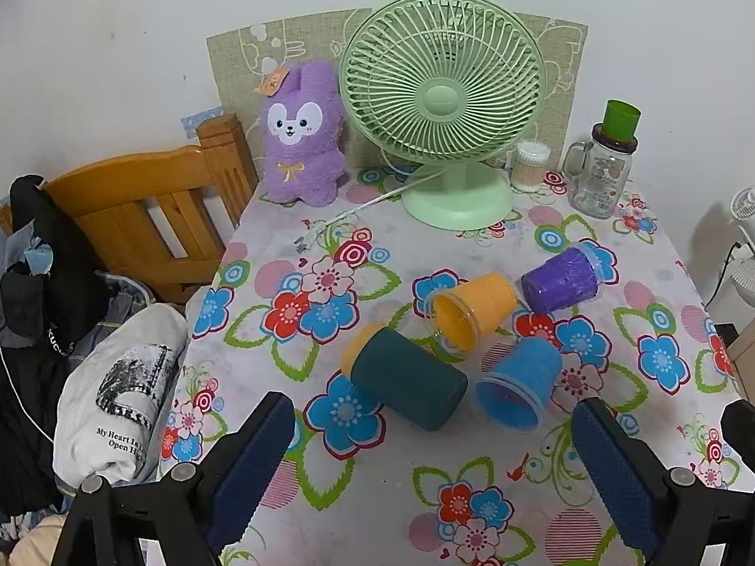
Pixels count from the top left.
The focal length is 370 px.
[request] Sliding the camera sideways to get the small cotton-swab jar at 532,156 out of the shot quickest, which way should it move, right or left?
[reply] left
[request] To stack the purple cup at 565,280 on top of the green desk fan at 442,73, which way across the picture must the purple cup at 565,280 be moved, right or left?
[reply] left
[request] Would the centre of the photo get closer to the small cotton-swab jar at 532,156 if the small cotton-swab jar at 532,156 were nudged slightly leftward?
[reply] yes
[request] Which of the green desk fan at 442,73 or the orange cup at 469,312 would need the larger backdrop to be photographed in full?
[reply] the green desk fan
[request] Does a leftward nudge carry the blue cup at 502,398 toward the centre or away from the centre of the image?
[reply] toward the centre
